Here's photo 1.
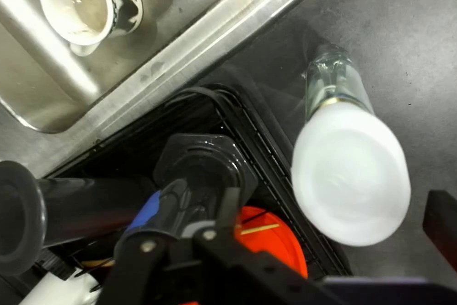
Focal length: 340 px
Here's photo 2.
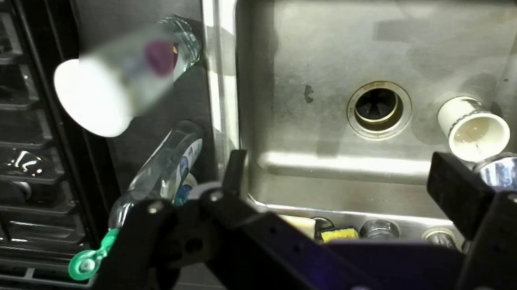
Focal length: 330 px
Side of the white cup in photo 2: right.
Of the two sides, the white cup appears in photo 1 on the left.
